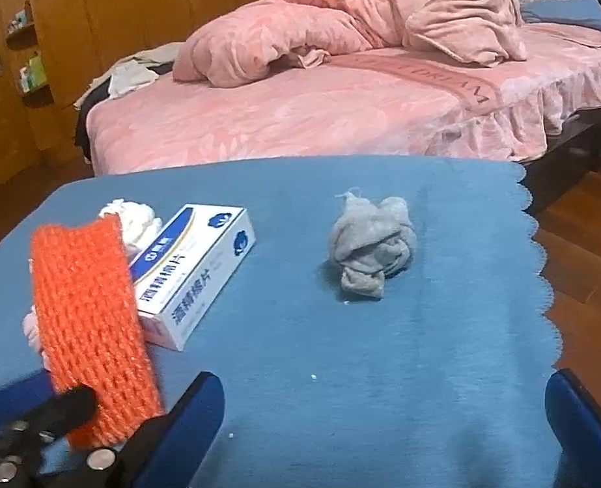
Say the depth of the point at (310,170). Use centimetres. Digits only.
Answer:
36.6
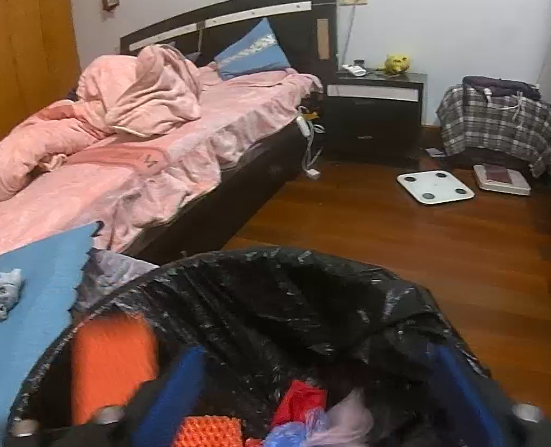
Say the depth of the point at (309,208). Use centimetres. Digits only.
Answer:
140.5
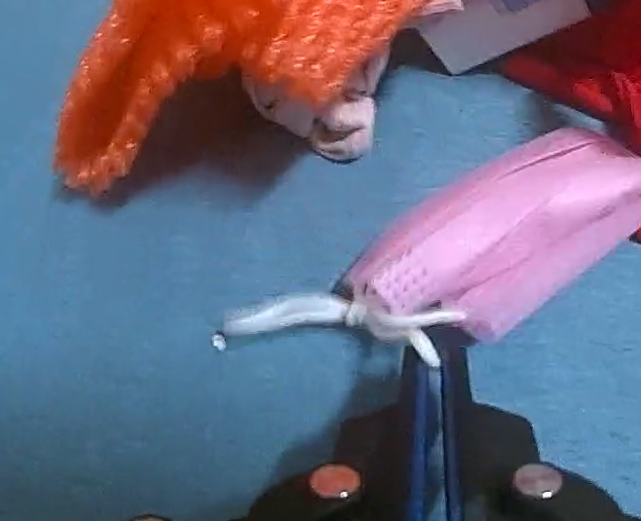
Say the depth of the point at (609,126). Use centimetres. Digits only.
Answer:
17.9
